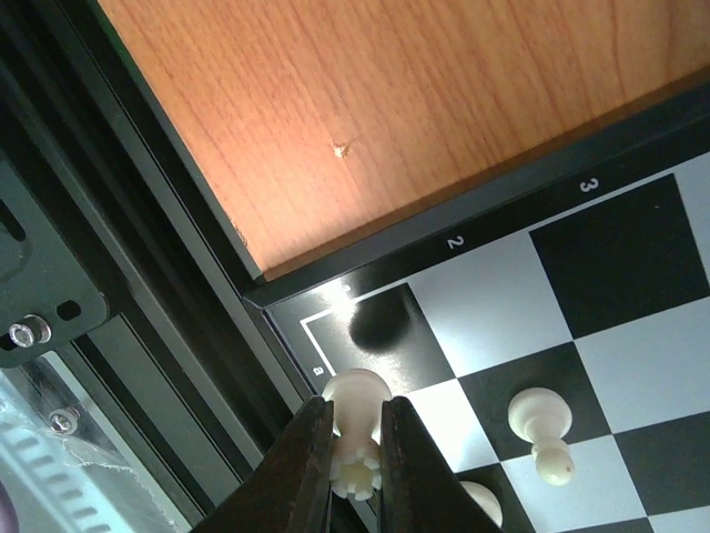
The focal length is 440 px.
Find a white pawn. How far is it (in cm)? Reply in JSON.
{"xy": [538, 413], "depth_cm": 11.1}
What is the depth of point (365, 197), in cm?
12.2
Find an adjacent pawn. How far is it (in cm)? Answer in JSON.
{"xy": [489, 500], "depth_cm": 12.8}
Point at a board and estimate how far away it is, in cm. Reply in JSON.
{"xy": [570, 291], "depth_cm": 10.5}
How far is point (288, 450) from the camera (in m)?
0.07
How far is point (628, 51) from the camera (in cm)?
9.8
